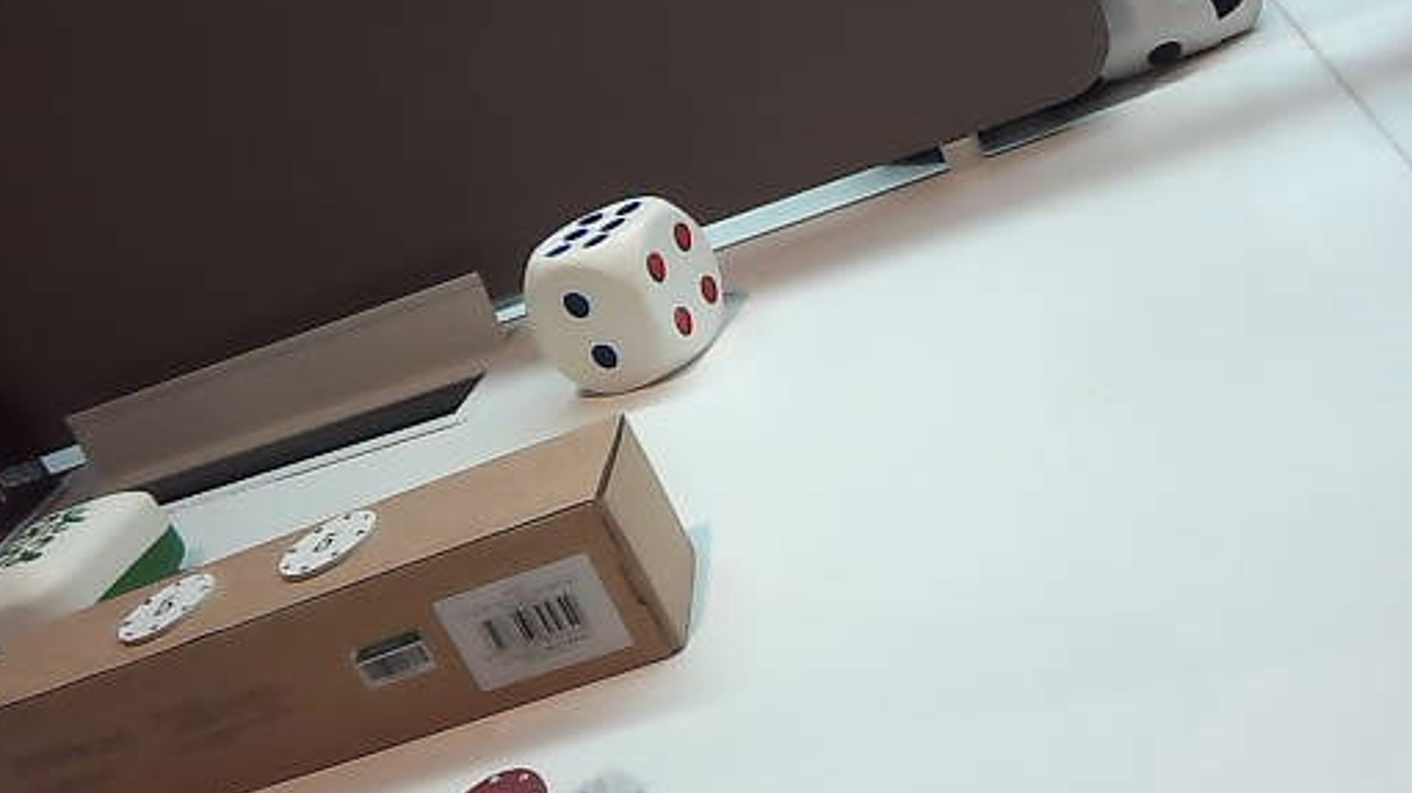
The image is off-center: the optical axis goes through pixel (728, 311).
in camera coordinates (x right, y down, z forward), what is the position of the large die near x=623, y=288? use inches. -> (-2.1, -0.5, 25.3)
